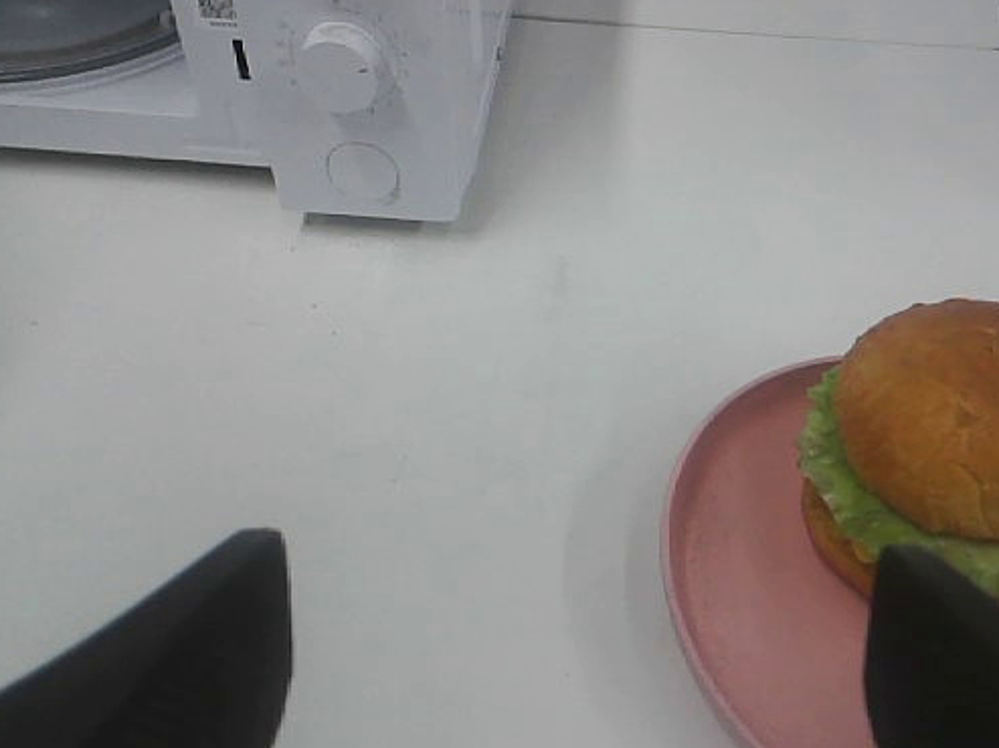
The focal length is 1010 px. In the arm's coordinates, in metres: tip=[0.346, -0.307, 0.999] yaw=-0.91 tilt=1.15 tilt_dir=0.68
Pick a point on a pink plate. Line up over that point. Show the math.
Pink plate: pixel (753, 585)
Spot straight below the gripper: below the image
Error right in the image: about 0.062 m
Error up in the image: about 0.145 m
Image right, in the arm's axes = (cos(yaw), sin(yaw)) = (cos(-0.91), sin(-0.91)) = (0.614, -0.790)
Image up, in the arm's axes = (-sin(yaw), cos(yaw)) = (0.790, 0.614)
Move = error right * image right + error up * image up = 0.062 * (0.614, -0.790) + 0.145 * (0.790, 0.614) = (0.153, 0.040) m
Goal = tip + move = (0.346, -0.307) + (0.153, 0.040) = (0.499, -0.267) m
Distance to move = sqrt(0.153^2 + 0.040^2) = 0.158 m
Lined up before moving (within 0.02 m)? 0.158 >= 0.02, so no
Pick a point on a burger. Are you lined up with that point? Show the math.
Burger: pixel (973, 441)
Spot straight below the gripper: below the image
Error right in the image: about 0.125 m
Error up in the image: about 0.148 m
Image right, in the arm's axes = (cos(yaw), sin(yaw)) = (cos(-0.91), sin(-0.91)) = (0.614, -0.790)
Image up, in the arm's axes = (-sin(yaw), cos(yaw)) = (0.790, 0.614)
Move = error right * image right + error up * image up = 0.125 * (0.614, -0.790) + 0.148 * (0.790, 0.614) = (0.194, -0.008) m
Goal = tip + move = (0.346, -0.307) + (0.194, -0.008) = (0.540, -0.315) m
Distance to move = sqrt(0.194^2 + (-0.008)^2) = 0.194 m
Lined up (within 0.02 m)? 0.194 >= 0.02, so no
